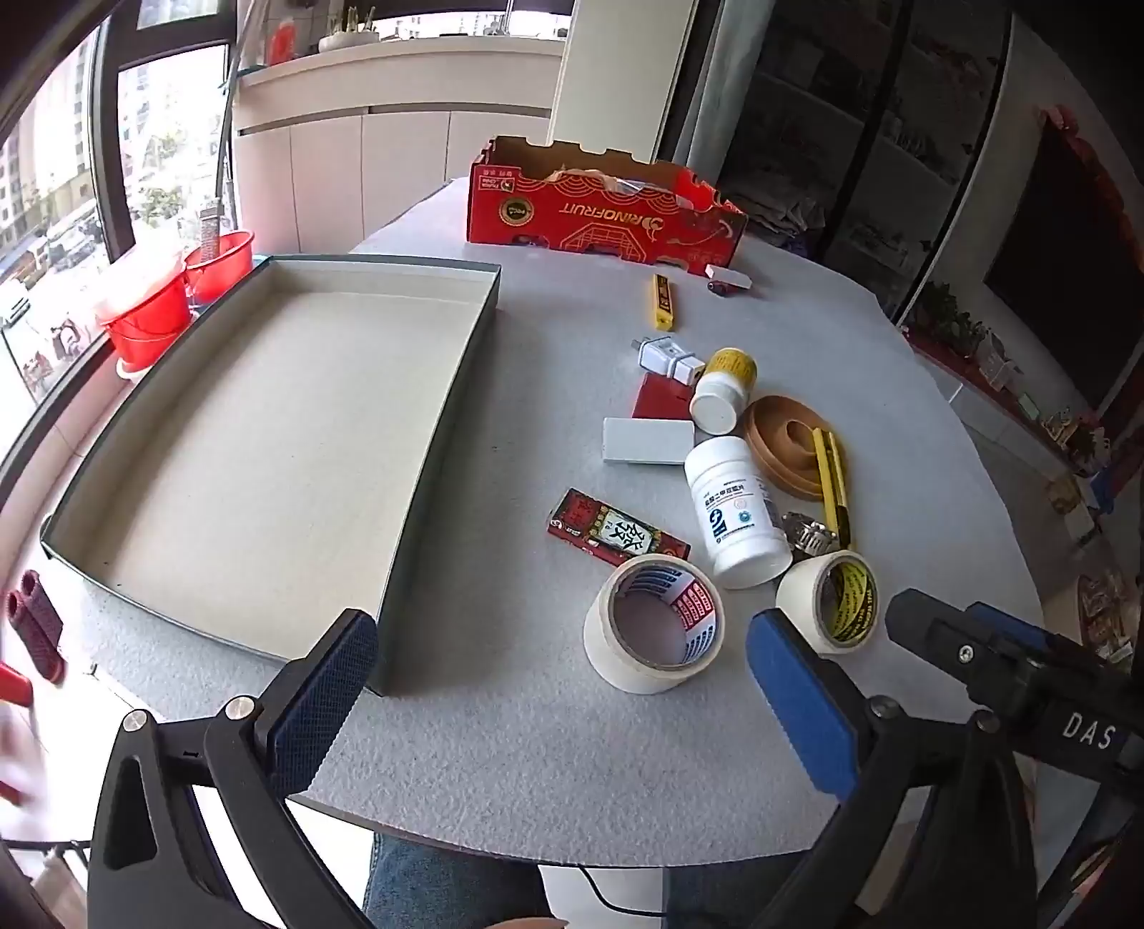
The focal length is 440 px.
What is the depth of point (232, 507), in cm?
17.4
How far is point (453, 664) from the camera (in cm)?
15.9
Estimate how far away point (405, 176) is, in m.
1.001
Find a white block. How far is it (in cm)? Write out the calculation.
Location: (629, 440)
Opposite edges: (647, 463), (649, 419)
Apparent span = √((649 - 647)² + (463 - 419)²) = 44 px
Actual span ≈ 2.4 cm
Distance = focal length × actual span / apparent span = 440 × 2.4 / 44 = 24.0 cm
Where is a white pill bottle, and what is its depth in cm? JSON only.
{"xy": [748, 549], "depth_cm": 17.5}
